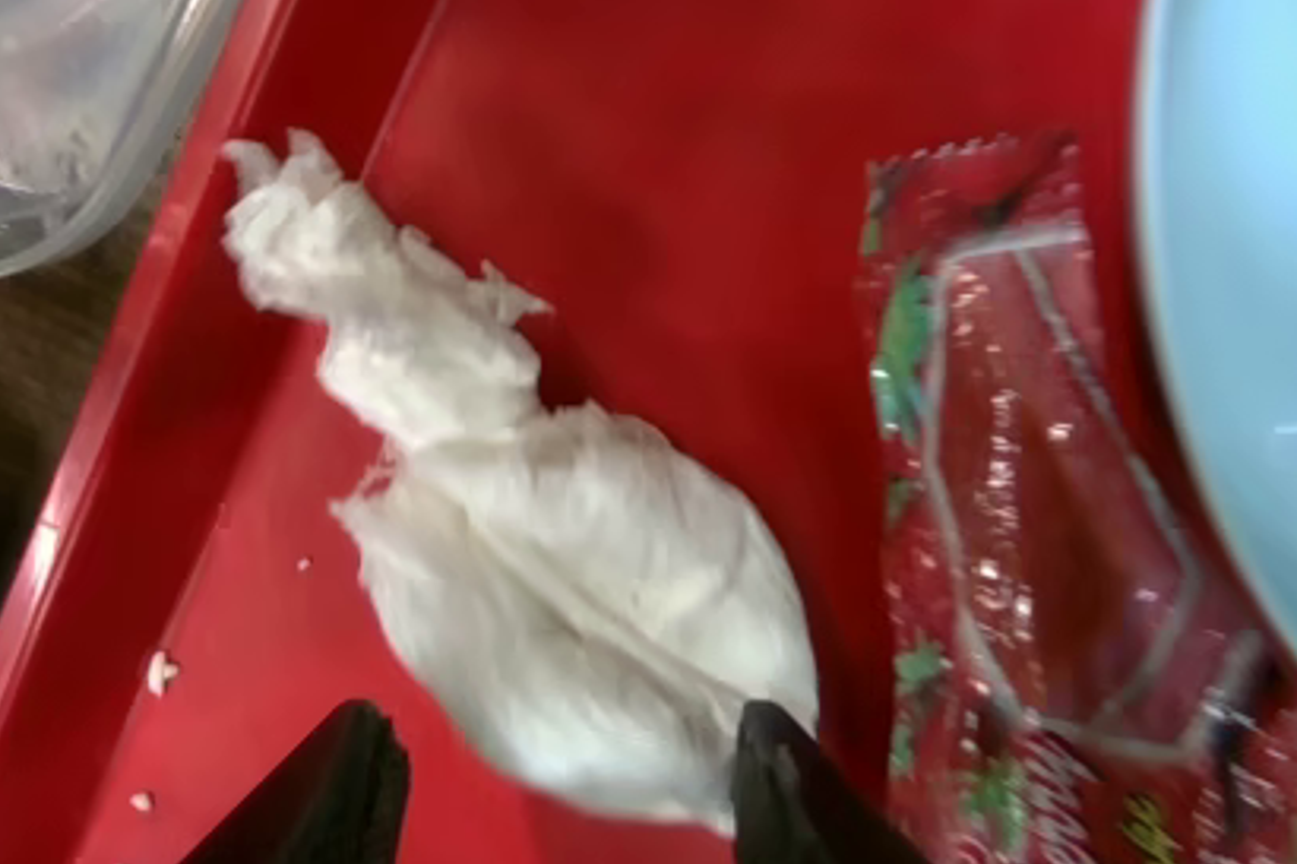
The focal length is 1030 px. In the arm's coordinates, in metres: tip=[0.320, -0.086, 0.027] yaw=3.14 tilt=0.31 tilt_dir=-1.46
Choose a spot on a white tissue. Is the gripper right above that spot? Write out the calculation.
White tissue: at (577, 577)
Where the gripper would land: (563, 700)
Gap right in the image ≈ 0.001 m
Gap up in the image ≈ 0.011 m
Image right, in the arm's axes = (cos(yaw), sin(yaw)) = (cos(3.14), sin(3.14)) = (-1.000, 0.002)
Image up, in the arm's axes = (-sin(yaw), cos(yaw)) = (-0.002, -1.000)
Move = gap right * image right + gap up * image up = 0.001 * (-1.000, 0.002) + 0.011 * (-0.002, -1.000) = (-0.001, -0.011) m
Target = tip + move = (0.320, -0.086) + (-0.001, -0.011) = (0.319, -0.097) m
Length of the move = sqrt((-0.001)^2 + (-0.011)^2) = 0.011 m
Lined up (within 0.02 m)? 0.011 < 0.02, so yes
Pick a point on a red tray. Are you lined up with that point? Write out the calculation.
Red tray: at (605, 23)
Where the gripper would land: (563, 700)
Gap right in the image ≈ 0.004 m
Gap up in the image ≈ 0.071 m
Image right, in the arm's axes = (cos(yaw), sin(yaw)) = (cos(3.14), sin(3.14)) = (-1.000, 0.002)
Image up, in the arm's axes = (-sin(yaw), cos(yaw)) = (-0.002, -1.000)
Move = gap right * image right + gap up * image up = 0.004 * (-1.000, 0.002) + 0.071 * (-0.002, -1.000) = (-0.004, -0.071) m
Target = tip + move = (0.320, -0.086) + (-0.004, -0.071) = (0.316, -0.157) m
Length of the move = sqrt((-0.004)^2 + (-0.071)^2) = 0.071 m
Lined up (within 0.02 m)? 0.071 >= 0.02, so no
